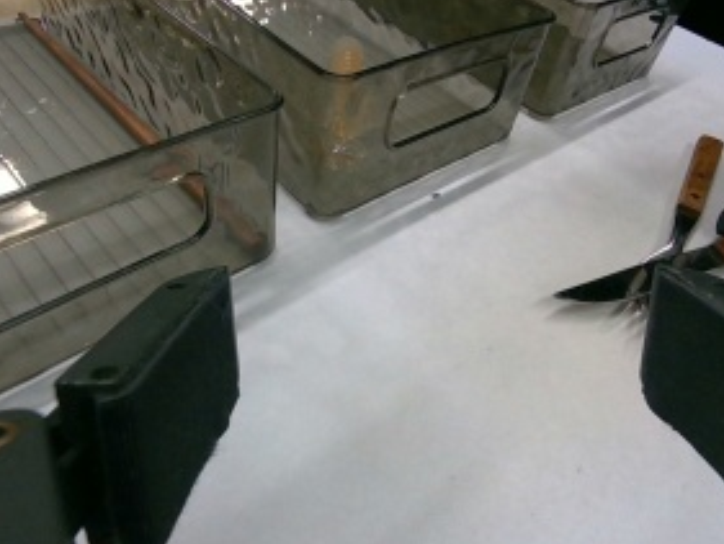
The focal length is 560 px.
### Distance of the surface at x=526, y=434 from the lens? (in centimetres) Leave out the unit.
20.4

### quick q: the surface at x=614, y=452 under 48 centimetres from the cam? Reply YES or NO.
YES

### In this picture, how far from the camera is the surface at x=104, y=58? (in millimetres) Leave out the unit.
308

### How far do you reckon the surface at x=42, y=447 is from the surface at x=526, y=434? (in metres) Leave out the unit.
0.177

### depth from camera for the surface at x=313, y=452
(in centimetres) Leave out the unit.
19.2

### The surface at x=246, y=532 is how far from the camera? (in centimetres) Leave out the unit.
17.2

